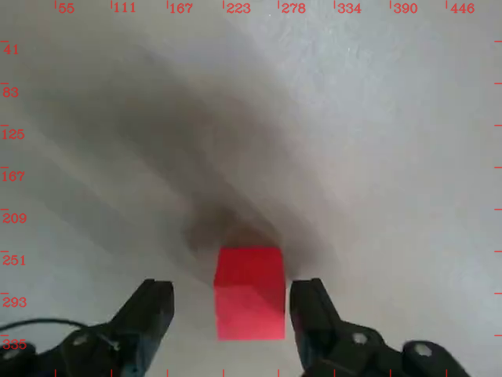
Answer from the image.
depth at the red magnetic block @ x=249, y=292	0.142 m
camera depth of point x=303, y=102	0.146 m
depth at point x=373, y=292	0.187 m
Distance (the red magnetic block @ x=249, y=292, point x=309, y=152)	0.074 m
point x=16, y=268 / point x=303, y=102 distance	0.186 m
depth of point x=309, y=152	0.155 m
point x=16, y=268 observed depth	0.175 m
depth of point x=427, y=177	0.161 m
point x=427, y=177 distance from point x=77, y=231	0.193 m
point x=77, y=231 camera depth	0.168 m
